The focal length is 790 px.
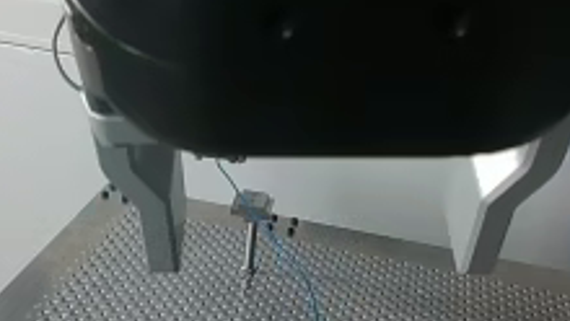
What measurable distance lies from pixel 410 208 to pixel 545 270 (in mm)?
440

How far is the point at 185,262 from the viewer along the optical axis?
0.97 m

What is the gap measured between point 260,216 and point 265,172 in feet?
1.75

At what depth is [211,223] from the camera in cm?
107.2

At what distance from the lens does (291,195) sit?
60.06 inches

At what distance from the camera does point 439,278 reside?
100.5 centimetres

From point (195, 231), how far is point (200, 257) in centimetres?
6.6

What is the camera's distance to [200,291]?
920 mm

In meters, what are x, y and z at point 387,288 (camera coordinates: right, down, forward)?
(0.127, 0.159, 0.970)

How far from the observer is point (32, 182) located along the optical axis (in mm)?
1731

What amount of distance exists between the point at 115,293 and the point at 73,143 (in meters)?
0.83

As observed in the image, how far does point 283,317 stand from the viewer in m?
0.89

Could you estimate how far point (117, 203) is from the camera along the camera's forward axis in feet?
3.58

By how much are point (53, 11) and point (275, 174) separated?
674 mm

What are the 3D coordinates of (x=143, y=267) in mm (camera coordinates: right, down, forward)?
(-173, 132, 953)

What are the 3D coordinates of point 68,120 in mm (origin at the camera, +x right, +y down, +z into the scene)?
(-454, -84, 1648)

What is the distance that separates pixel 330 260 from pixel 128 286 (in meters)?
0.27

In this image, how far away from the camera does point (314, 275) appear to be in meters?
0.98
